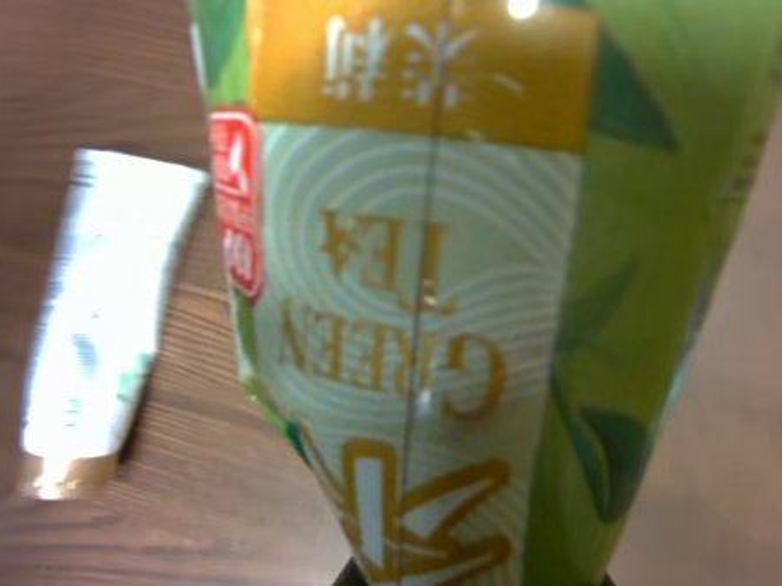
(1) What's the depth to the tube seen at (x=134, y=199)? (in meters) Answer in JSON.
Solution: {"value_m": 0.349}
